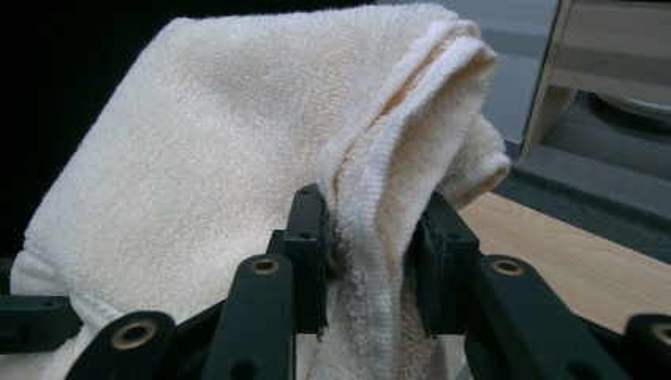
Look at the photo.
Query: Kindly provide the distance between the point at (594, 114) and the point at (535, 59). I need it in centimetres.
Result: About 61.7 centimeters, straight-line.
Query: Kindly provide the distance between the point at (497, 24) and the point at (511, 152). I need it in centimetres.
Result: About 48.7 centimeters, straight-line.
Query: Kindly provide the distance between the point at (636, 98) and the point at (568, 129). I need it in centimetres.
Result: About 43.4 centimeters, straight-line.
